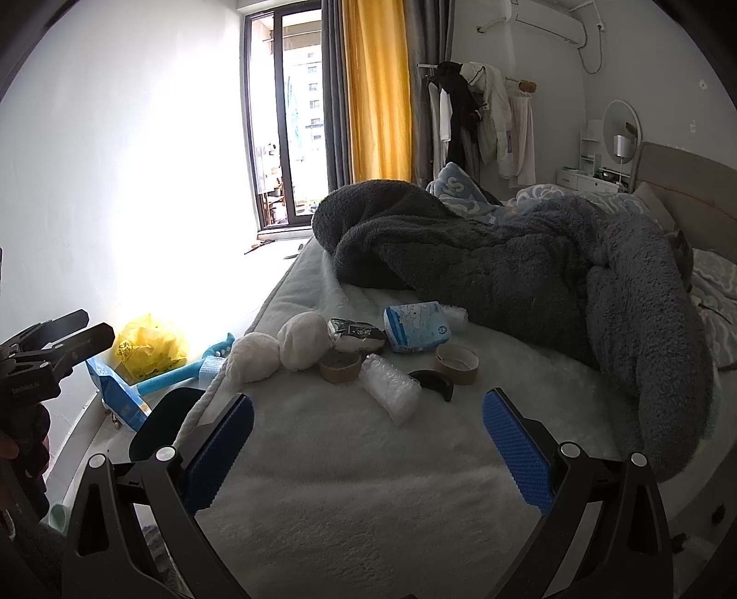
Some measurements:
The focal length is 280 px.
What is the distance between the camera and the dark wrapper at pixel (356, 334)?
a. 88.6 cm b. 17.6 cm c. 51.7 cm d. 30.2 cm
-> d
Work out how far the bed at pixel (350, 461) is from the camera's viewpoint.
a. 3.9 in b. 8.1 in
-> b
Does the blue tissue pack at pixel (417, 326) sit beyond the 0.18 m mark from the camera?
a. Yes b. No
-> a
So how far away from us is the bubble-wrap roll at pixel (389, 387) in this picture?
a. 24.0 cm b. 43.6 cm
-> a
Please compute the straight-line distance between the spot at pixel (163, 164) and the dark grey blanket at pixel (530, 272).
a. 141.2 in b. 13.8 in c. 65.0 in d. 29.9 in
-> c
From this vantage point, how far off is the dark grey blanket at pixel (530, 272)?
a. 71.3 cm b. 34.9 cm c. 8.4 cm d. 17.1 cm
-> b
